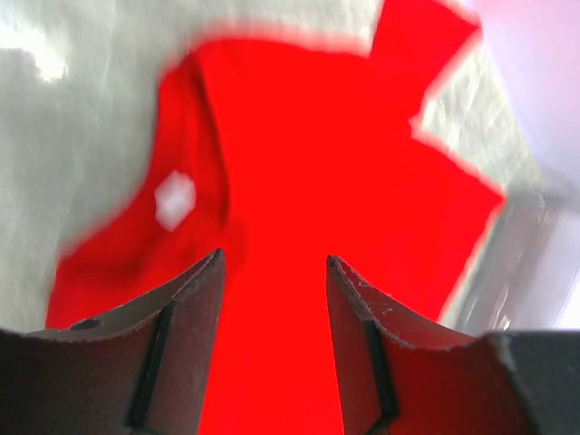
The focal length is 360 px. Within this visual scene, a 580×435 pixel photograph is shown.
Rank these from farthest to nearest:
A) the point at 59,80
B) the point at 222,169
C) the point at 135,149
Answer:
the point at 222,169 → the point at 135,149 → the point at 59,80

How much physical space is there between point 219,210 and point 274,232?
58 millimetres

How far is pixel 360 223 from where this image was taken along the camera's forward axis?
1.265ft

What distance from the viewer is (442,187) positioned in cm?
47.4

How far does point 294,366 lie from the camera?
0.401 metres

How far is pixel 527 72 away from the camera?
0.449 metres

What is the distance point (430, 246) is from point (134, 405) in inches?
19.25

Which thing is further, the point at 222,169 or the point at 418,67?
the point at 418,67

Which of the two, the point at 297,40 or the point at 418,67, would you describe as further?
the point at 418,67

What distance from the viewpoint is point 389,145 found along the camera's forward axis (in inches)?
14.67

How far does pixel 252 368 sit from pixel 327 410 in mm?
185

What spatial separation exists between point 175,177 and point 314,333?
9.67 inches

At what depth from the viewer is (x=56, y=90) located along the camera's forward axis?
0.199m

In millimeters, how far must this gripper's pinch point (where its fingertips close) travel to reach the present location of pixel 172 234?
136

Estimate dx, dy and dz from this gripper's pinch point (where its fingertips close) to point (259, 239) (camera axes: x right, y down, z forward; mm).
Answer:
(-19, 0, 158)

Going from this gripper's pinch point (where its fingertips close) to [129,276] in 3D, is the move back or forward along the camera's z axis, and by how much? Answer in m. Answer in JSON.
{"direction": "forward", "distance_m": 0.098}

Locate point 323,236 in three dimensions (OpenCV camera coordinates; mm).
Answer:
(35, 16, 358)

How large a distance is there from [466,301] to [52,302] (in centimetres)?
65.8

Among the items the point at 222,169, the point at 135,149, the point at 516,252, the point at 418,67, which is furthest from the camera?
the point at 516,252

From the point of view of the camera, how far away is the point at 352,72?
1.033ft

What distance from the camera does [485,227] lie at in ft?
1.983

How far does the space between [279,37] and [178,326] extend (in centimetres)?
24.6

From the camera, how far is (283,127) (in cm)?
28.4

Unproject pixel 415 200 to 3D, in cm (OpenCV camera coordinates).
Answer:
(15.7, -2.4, 43.8)

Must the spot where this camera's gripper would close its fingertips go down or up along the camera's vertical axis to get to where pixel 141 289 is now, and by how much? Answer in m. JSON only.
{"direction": "down", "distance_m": 0.032}

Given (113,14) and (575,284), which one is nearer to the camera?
(113,14)

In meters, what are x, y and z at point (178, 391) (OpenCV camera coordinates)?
(-0.029, 0.044, 0.091)
